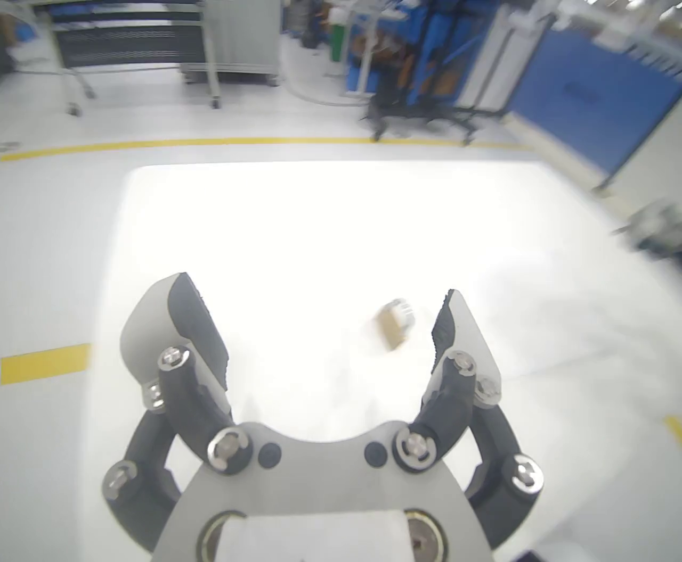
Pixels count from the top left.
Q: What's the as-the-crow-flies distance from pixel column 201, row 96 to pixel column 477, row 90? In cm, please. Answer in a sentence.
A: A straight line from pixel column 201, row 96 to pixel column 477, row 90 would be 274 centimeters long.
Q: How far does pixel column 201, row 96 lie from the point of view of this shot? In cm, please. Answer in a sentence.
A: The distance from the camera to pixel column 201, row 96 comes out to 214 centimeters.
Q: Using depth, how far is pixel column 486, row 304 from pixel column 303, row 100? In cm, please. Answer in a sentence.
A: distance from pixel column 486, row 304 to pixel column 303, row 100 is roughly 278 centimeters
